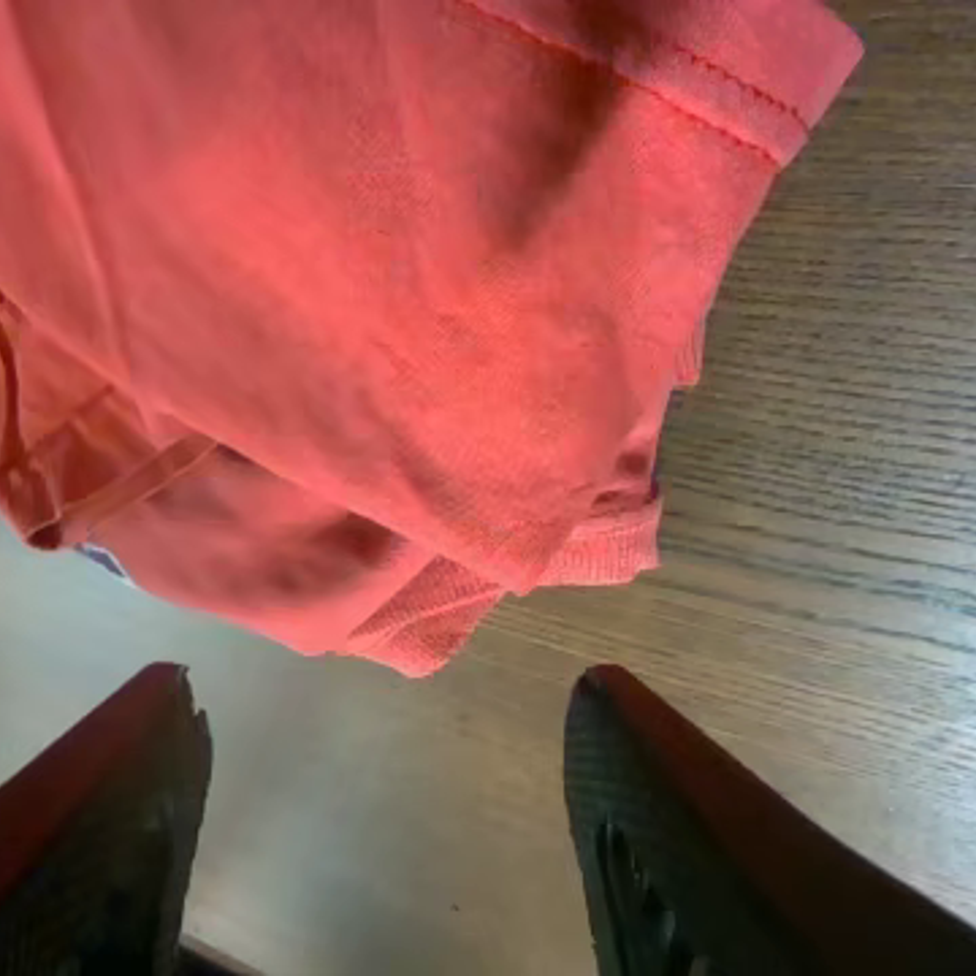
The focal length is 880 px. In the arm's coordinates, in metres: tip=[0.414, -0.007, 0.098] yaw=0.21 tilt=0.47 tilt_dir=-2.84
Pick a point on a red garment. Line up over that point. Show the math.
Red garment: pixel (261, 261)
Spot straight below the gripper: (566, 525)
Gap right in the picture ≈ -0.048 m
Gap up in the picture ≈ 0.043 m
Picture right, in the arm's axes = (cos(yaw), sin(yaw)) = (cos(0.21), sin(0.21)) = (0.978, 0.208)
Picture up, in the arm's axes = (-sin(yaw), cos(yaw)) = (-0.208, 0.978)
Move = gap right × picture right + gap up × picture up = -0.048 × (0.978, 0.208) + 0.043 × (-0.208, 0.978) = (-0.056, 0.032) m
Target = tip + move = (0.414, -0.007) + (-0.056, 0.032) = (0.358, 0.025) m
Length of the move = √((-0.056)² + 0.032²) = 0.064 m
Lined up before moving (within 0.02 m)? 0.064 ≥ 0.02, so no
